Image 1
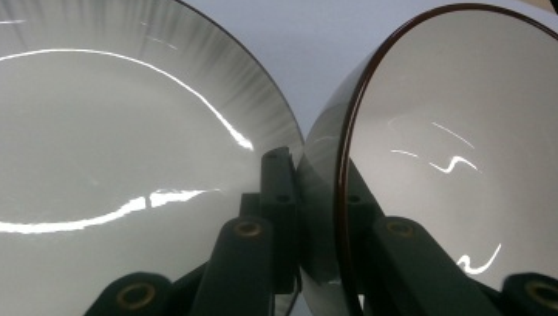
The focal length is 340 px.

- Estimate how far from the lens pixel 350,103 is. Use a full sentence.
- From the viewpoint of this photo, pixel 350,103 is 0.082 m away.
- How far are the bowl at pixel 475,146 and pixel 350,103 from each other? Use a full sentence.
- The distance of the bowl at pixel 475,146 from pixel 350,103 is about 0.115 m.
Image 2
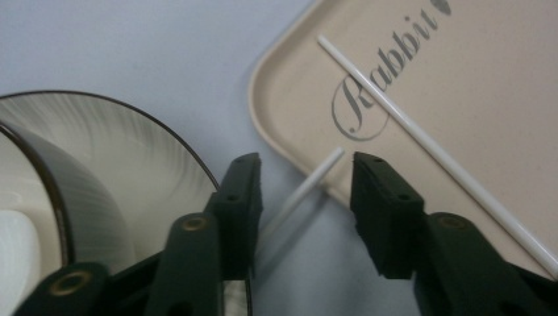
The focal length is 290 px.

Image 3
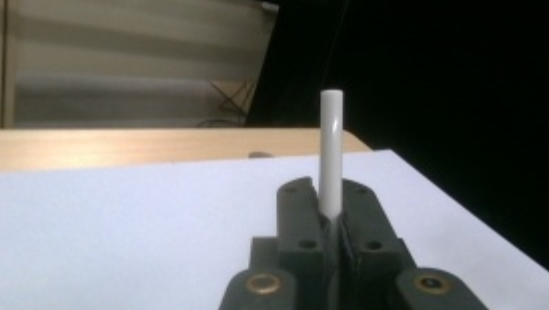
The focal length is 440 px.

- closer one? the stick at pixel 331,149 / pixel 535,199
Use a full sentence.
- The nearer to the camera, of the stick at pixel 331,149 and pixel 535,199, is the stick at pixel 331,149.
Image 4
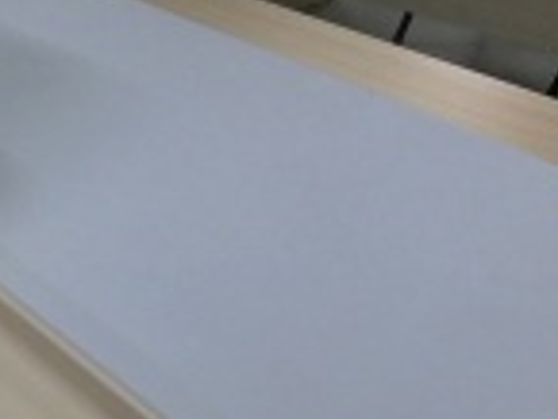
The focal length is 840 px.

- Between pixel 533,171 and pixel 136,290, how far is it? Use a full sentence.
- The distance from pixel 136,290 to pixel 533,171 is 0.191 m.
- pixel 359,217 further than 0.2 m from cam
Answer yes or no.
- yes
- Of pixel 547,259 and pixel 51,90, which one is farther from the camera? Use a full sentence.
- Of pixel 51,90 and pixel 547,259, the one farther from the camera is pixel 51,90.
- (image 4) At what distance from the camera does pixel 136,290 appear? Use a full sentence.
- The image puts pixel 136,290 at a depth of 0.305 m.
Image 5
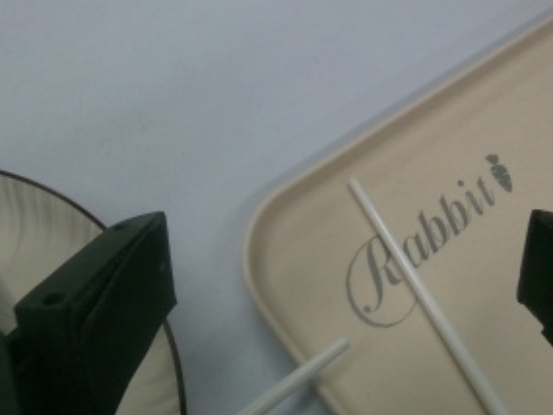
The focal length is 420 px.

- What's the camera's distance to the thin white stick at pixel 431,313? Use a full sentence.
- The thin white stick at pixel 431,313 sits 0.156 m from the camera.
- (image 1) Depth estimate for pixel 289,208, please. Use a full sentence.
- Pixel 289,208 appears at a camera distance of 0.080 m.
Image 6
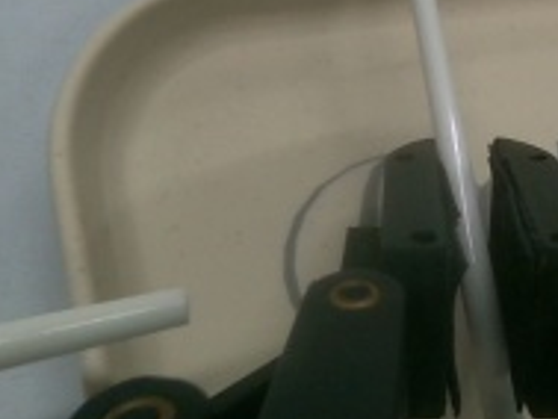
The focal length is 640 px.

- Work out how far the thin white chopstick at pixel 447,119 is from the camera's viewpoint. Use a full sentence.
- The depth at the thin white chopstick at pixel 447,119 is 0.091 m.
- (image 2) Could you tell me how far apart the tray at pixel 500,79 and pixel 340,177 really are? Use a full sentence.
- The vector from the tray at pixel 500,79 to pixel 340,177 has a length of 0.100 m.
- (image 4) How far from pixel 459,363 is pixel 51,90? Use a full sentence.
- Pixel 51,90 and pixel 459,363 sit about 0.261 m from each other.
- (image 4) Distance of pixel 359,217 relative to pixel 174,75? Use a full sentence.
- A straight line from pixel 174,75 to pixel 359,217 would be 0.155 m long.
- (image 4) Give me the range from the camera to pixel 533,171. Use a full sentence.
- The distance from the camera to pixel 533,171 is 0.389 m.
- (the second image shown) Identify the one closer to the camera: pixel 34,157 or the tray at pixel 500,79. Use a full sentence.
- From the camera's viewpoint, the closer of pixel 34,157 and the tray at pixel 500,79 is pixel 34,157.
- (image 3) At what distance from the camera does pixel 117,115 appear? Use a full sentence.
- The range from the camera to pixel 117,115 is 1.799 m.
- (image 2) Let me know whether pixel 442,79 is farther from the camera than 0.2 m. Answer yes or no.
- no
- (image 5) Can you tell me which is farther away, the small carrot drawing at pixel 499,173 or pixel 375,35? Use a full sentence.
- Between the small carrot drawing at pixel 499,173 and pixel 375,35, the one lying at greater depth is pixel 375,35.
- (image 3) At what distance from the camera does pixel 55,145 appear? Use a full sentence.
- The depth of pixel 55,145 is 0.461 m.
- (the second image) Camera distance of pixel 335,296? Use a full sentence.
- The camera sees pixel 335,296 at a depth of 0.125 m.
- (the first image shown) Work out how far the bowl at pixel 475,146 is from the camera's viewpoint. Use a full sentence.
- The bowl at pixel 475,146 has a depth from the camera of 0.165 m.
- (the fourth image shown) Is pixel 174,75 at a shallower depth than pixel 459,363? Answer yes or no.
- no
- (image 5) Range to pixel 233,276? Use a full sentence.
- The depth at pixel 233,276 is 0.163 m.
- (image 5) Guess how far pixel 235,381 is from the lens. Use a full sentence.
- The image puts pixel 235,381 at a depth of 0.147 m.
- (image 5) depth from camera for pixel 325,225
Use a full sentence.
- Pixel 325,225 is at a depth of 0.170 m.
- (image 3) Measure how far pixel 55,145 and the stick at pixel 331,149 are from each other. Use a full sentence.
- The straight-line distance between pixel 55,145 and the stick at pixel 331,149 is 0.436 m.
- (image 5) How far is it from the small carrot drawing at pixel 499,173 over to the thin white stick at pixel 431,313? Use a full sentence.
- The small carrot drawing at pixel 499,173 and the thin white stick at pixel 431,313 are 0.078 m apart.
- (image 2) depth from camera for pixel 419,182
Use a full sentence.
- The range from the camera to pixel 419,182 is 0.134 m.
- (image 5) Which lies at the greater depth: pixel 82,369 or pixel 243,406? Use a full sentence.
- Between pixel 82,369 and pixel 243,406, the object deeper in the scene is pixel 243,406.
